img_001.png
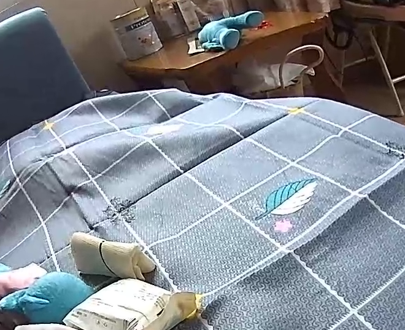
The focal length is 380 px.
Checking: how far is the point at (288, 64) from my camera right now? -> 108.3 centimeters or so.
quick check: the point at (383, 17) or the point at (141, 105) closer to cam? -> I'd say the point at (141, 105).
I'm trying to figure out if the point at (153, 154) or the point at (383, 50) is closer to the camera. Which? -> The point at (153, 154) is closer.
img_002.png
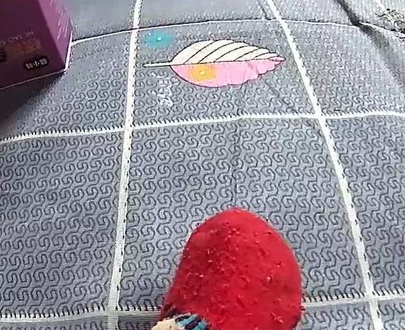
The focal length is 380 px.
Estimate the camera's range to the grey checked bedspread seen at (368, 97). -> The camera is 21.5 centimeters from the grey checked bedspread seen at (368, 97).
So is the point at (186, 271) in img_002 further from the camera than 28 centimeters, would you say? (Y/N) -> N
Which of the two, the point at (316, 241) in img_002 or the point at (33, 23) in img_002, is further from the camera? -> Farther: the point at (33, 23) in img_002
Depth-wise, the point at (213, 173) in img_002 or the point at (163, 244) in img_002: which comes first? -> The point at (163, 244) in img_002 sits closer.
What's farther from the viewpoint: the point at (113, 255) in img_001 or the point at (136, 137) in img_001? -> The point at (136, 137) in img_001, it's more distant.
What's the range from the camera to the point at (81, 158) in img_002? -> Close to 19.3 centimeters.
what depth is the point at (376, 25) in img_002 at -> Looks like 27.2 centimeters.
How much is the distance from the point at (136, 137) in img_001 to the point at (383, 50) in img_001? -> About 156.5 centimeters.
